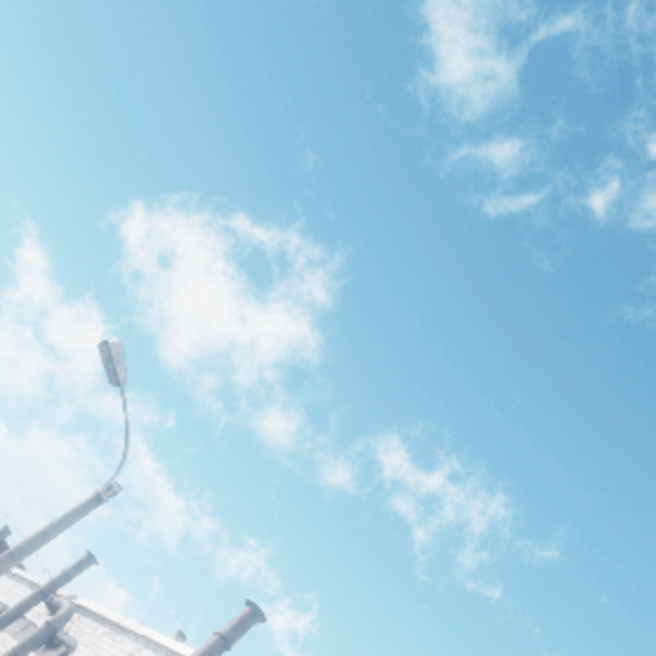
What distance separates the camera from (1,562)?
39.2ft

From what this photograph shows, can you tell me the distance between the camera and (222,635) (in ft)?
70.0

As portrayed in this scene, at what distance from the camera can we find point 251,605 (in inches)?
879

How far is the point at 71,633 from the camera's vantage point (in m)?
28.5

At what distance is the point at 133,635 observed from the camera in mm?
26267
